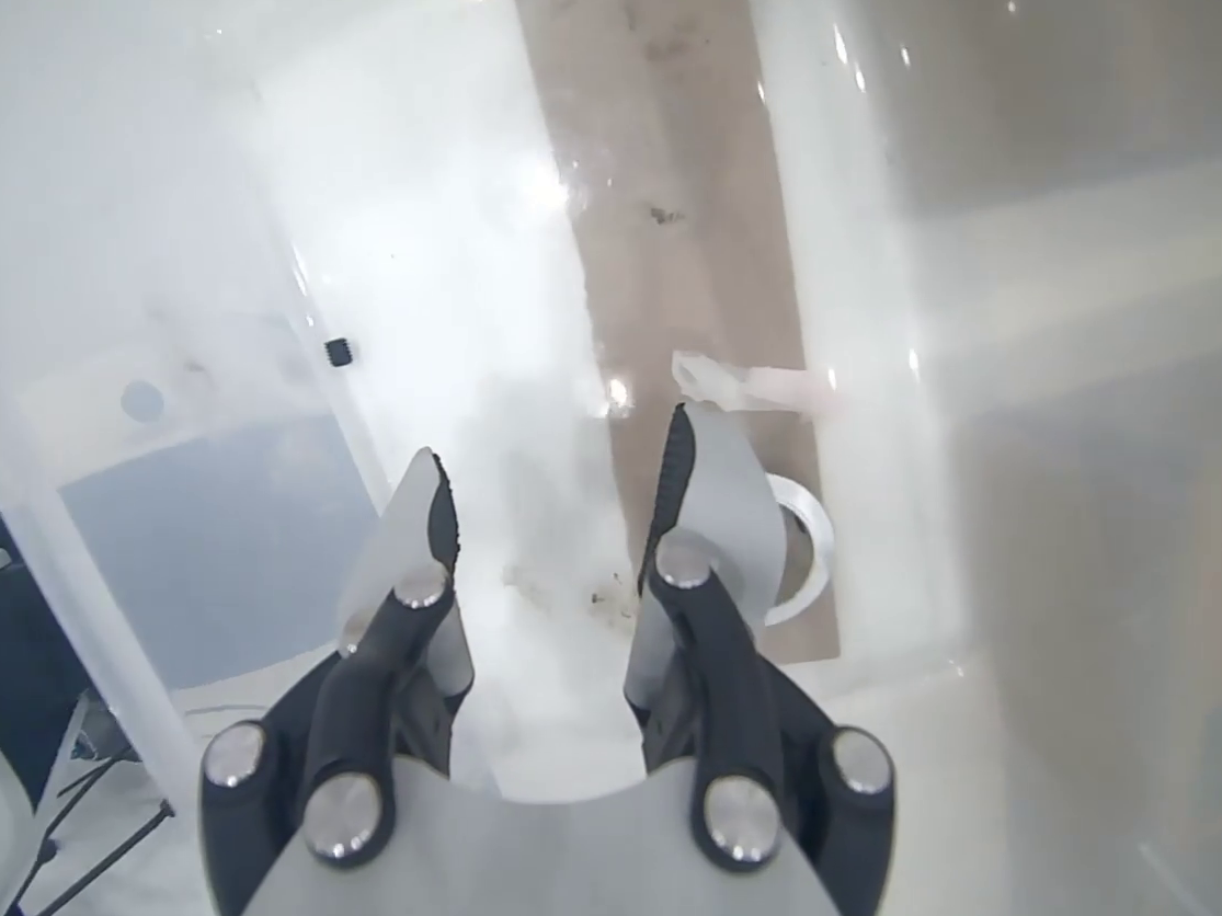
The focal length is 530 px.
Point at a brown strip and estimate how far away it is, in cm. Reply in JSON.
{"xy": [666, 179], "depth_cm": 14.3}
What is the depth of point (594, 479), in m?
0.17
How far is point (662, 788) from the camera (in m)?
0.06
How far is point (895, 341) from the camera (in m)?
0.15
